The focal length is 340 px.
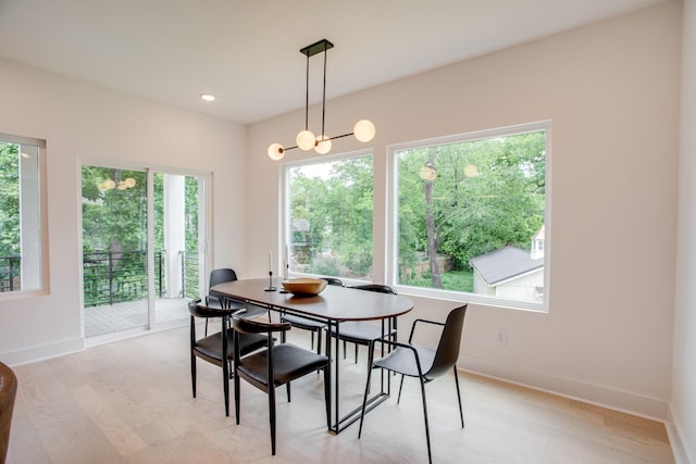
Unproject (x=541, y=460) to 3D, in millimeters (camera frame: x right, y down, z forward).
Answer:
(1090, 1289, 1930)

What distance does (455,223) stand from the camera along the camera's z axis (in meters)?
3.30

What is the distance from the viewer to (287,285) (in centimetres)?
257

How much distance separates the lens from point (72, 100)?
350 cm

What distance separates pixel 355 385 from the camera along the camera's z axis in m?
2.83

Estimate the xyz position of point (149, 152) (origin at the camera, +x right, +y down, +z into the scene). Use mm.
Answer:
(-2375, -950, 4090)

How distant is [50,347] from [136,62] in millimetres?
2889

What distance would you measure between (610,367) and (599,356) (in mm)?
91

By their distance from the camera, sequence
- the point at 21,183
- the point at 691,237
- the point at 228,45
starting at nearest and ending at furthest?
1. the point at 691,237
2. the point at 228,45
3. the point at 21,183

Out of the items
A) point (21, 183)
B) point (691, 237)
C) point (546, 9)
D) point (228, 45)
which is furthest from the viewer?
point (21, 183)

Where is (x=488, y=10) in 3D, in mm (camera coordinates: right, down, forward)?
(973, -1533, 2361)

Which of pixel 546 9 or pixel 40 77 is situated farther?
pixel 40 77

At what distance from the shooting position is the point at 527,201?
2.89 metres

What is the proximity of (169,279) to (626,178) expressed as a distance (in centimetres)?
497

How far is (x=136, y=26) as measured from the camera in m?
2.57

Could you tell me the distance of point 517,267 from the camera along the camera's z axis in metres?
2.97

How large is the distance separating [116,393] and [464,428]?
103 inches

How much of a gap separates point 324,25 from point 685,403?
3.34 metres

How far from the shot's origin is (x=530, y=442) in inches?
82.0

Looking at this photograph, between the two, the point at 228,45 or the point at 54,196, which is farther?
the point at 54,196

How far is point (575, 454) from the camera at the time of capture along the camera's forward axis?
197 centimetres

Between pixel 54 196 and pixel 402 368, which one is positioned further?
pixel 54 196

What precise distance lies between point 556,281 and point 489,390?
1012 millimetres
